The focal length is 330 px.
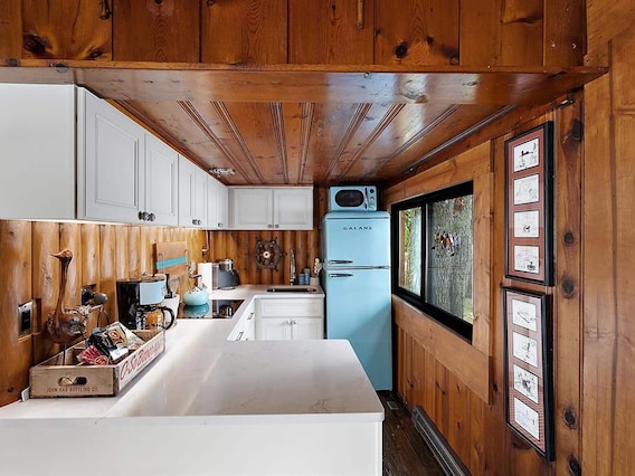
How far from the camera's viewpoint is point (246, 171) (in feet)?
9.40

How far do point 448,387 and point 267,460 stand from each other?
149cm

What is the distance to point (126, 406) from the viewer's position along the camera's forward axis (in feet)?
3.80

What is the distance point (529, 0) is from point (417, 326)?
2.17 metres

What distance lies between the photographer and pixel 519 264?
147 cm

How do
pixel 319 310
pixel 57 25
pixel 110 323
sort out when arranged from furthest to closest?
pixel 319 310, pixel 110 323, pixel 57 25

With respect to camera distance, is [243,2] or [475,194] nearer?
[243,2]

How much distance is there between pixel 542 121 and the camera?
135cm

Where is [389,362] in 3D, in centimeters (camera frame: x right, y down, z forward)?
(69, 121, 326)

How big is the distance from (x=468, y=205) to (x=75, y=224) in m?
2.20

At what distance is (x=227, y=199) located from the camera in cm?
357

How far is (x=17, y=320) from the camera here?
1152 millimetres

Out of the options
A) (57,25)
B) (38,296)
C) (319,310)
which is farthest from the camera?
(319,310)

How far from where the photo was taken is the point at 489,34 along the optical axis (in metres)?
1.07

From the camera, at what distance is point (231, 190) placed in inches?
142

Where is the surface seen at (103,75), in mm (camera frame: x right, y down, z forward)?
(-672, -510, 1010)

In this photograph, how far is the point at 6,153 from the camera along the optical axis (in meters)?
1.07

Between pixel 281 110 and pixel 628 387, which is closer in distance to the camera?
pixel 628 387

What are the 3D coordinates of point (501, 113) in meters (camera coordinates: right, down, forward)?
(0.84, -0.57, 1.57)

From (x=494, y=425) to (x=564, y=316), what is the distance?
775 mm

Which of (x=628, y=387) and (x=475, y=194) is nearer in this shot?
(x=628, y=387)

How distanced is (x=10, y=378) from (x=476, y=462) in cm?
222

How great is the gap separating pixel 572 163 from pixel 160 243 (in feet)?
7.90
